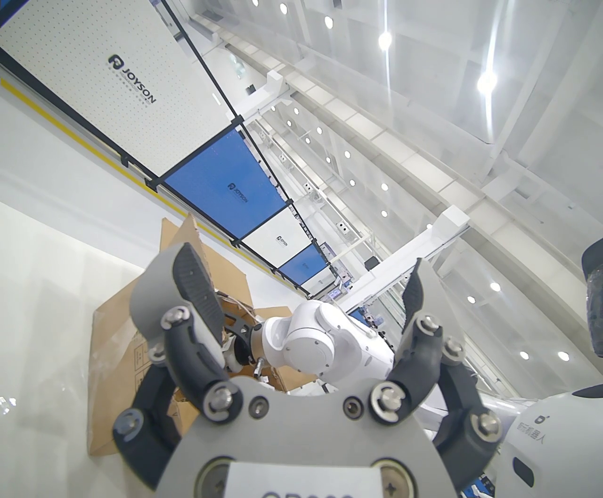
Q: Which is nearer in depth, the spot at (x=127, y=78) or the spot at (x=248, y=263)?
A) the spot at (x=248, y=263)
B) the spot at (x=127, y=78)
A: B) the spot at (x=127, y=78)
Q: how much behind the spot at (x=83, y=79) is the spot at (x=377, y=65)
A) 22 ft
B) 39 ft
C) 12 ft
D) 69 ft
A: C) 12 ft
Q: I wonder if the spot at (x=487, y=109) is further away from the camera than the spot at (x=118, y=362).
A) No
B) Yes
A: B) Yes
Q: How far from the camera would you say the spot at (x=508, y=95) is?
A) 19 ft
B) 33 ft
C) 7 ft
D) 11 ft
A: D) 11 ft
